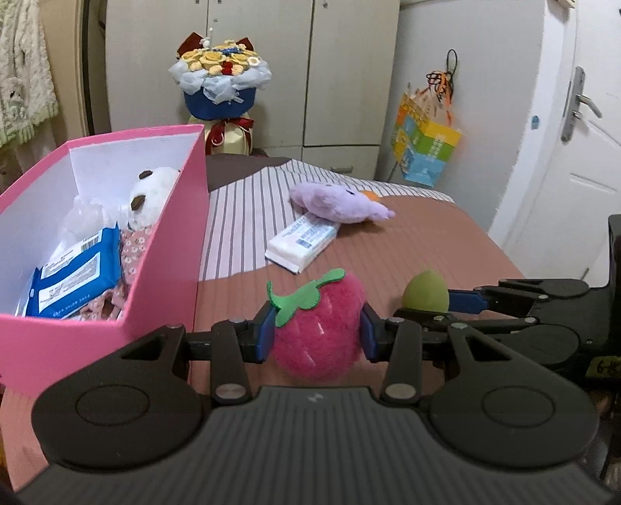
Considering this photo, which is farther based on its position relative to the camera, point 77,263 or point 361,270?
point 361,270

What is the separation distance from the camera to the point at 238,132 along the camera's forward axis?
768 mm

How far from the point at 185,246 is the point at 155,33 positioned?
89.5cm

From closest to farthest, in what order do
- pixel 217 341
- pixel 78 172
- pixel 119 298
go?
pixel 217 341 < pixel 119 298 < pixel 78 172

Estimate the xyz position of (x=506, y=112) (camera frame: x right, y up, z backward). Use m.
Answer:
(0.482, 0.318, -0.553)

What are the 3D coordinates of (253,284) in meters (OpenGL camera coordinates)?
(-0.057, -0.042, -0.269)

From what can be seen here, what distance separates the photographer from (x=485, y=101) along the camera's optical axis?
61.2cm

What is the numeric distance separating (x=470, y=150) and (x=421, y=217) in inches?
18.24

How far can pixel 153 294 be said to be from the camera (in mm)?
124

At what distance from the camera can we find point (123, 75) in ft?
2.260

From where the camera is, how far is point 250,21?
0.738m

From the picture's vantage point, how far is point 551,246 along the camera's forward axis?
775mm

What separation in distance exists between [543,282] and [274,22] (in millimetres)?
1010

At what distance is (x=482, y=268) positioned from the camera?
32.5 centimetres

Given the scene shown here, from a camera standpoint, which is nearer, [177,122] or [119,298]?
[119,298]

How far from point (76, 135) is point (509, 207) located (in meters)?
1.505

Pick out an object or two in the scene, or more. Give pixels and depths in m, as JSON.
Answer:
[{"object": "pink box", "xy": [162, 280], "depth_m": 0.143}, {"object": "purple plush", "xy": [340, 202], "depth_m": 0.300}, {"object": "green sponge", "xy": [425, 291], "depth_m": 0.215}, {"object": "white pack", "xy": [302, 243], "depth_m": 0.292}, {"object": "bed", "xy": [427, 241], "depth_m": 0.358}, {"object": "strawberry plush", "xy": [318, 330], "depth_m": 0.128}]

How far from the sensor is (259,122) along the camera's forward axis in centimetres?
97.0
